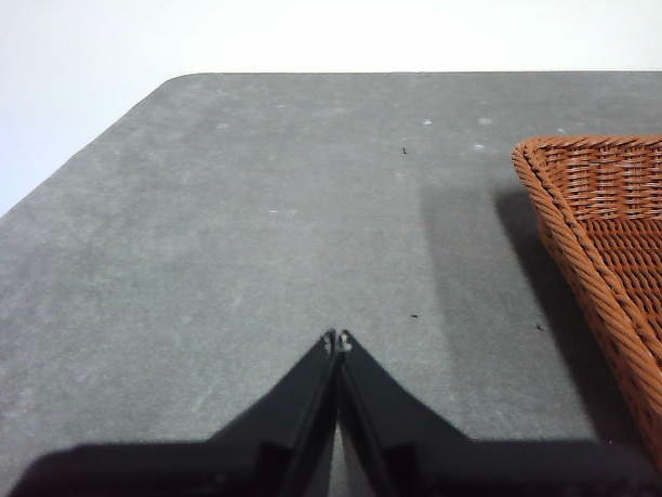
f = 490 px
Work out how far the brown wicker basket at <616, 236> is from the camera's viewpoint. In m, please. 0.349
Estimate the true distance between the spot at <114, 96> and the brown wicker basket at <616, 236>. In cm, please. 70.7
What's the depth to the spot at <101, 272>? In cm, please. 34.8
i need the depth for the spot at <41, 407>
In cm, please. 25.6
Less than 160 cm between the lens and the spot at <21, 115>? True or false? True.
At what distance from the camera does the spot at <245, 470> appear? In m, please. 0.053
